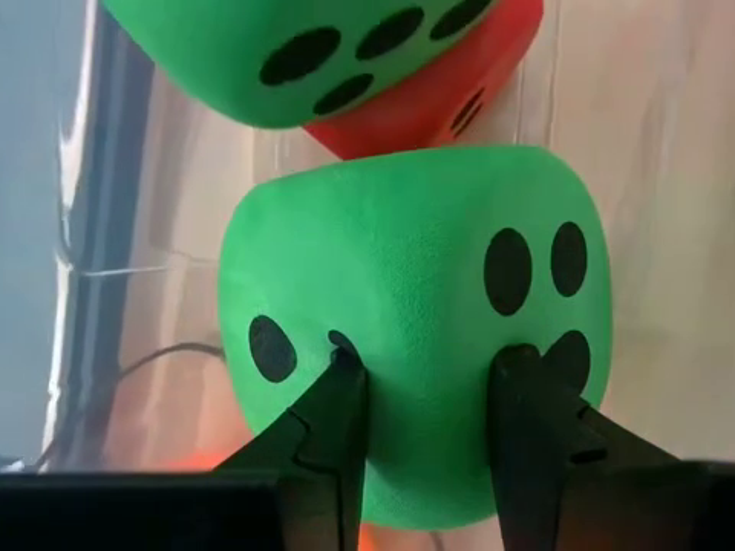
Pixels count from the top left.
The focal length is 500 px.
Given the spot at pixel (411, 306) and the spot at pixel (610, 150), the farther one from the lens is the spot at pixel (610, 150).
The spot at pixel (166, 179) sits 249mm from the camera.
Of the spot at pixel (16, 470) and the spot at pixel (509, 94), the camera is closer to the spot at pixel (509, 94).
